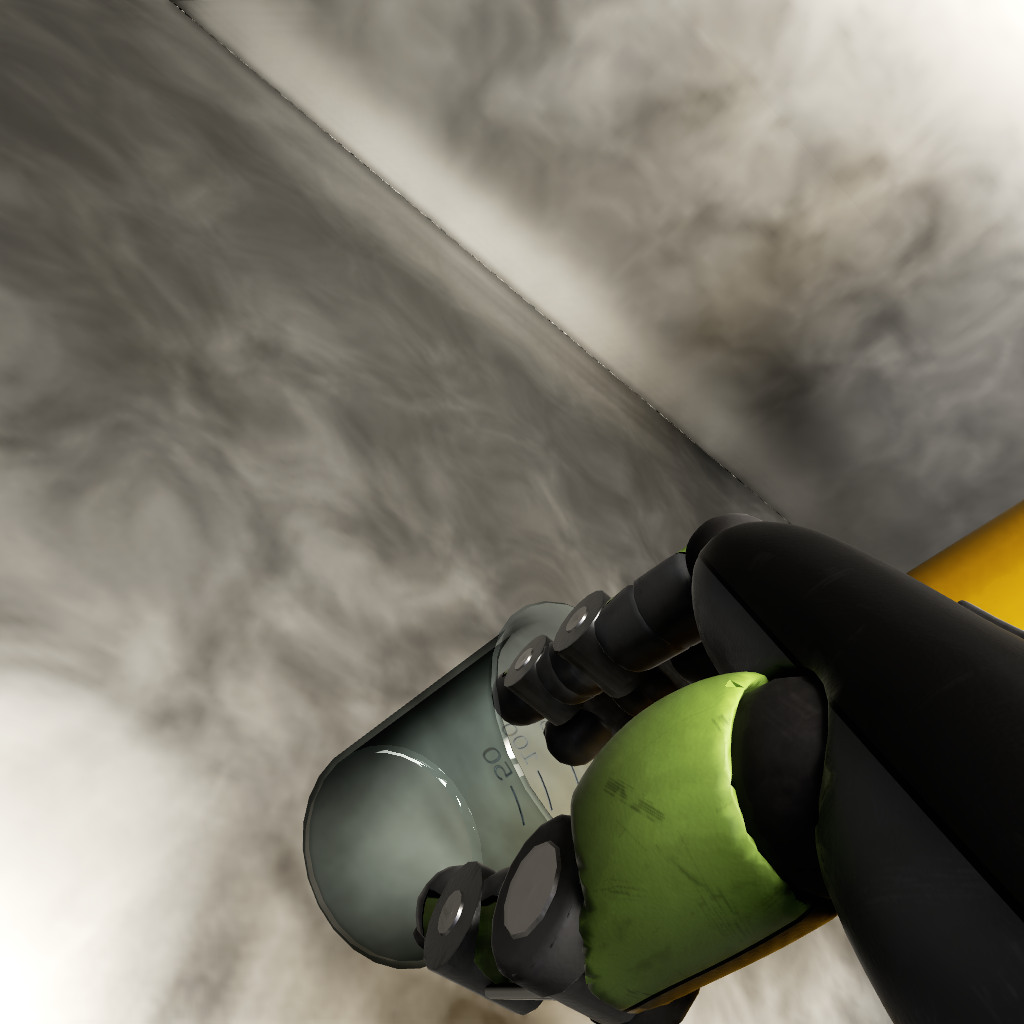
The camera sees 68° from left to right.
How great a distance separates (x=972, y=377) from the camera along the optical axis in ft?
2.01

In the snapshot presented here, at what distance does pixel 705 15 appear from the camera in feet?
1.55

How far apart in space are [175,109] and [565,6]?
246 mm

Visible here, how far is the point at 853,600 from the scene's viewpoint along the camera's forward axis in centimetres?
9.2

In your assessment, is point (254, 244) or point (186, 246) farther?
point (254, 244)

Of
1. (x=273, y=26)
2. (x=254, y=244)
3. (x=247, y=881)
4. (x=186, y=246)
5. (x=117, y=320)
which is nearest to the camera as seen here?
(x=247, y=881)

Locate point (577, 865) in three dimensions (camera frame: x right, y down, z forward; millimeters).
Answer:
(8, 45, 96)

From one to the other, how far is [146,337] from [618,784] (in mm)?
282

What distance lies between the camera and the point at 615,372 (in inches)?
24.91

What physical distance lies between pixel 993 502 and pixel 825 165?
0.36 m

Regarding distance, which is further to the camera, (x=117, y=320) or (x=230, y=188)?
(x=230, y=188)

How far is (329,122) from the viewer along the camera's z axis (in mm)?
526

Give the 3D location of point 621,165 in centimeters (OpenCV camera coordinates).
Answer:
(7.7, -24.3, 53.0)

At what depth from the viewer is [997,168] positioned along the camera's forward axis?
514 mm

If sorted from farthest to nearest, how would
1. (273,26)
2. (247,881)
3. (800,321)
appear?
1. (800,321)
2. (273,26)
3. (247,881)

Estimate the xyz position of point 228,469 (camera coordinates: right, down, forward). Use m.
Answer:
(-0.109, -0.016, 0.290)

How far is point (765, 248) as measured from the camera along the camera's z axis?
55.9 centimetres

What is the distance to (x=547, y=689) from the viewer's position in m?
0.17

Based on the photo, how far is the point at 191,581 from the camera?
25.1 cm

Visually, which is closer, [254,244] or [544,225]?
[254,244]

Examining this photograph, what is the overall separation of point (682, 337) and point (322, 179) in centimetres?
29.6

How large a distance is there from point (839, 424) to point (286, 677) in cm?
54.8

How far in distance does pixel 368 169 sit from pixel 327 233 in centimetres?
12.5
